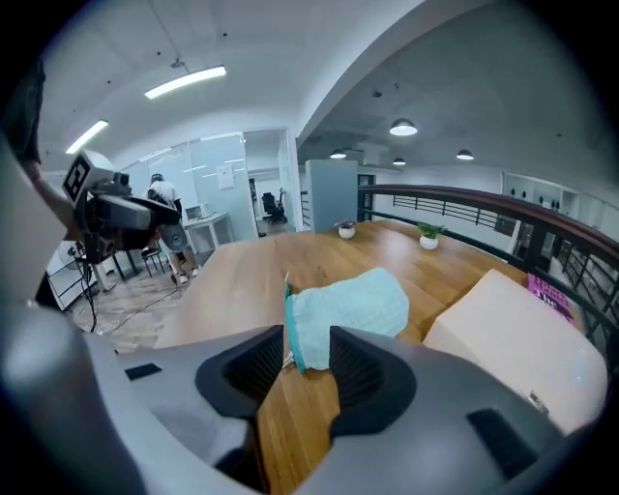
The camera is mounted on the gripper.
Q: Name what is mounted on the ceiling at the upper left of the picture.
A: long tube lights
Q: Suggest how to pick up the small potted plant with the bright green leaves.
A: grip the white pot gently, keeping it upright
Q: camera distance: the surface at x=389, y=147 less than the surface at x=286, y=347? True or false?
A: false
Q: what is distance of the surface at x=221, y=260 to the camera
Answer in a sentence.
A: The camera sees the surface at x=221, y=260 at a depth of 0.5 m.
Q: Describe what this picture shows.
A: A gripper's dark fingers reach toward a light teal cloth-like item on a wooden table, with a pale case, small potted plants and a person in an office-like room beyond.
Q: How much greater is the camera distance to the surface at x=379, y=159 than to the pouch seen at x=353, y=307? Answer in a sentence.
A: Along the optical axis, the surface at x=379, y=159 lies beyond the pouch seen at x=353, y=307 by 4.4 m.
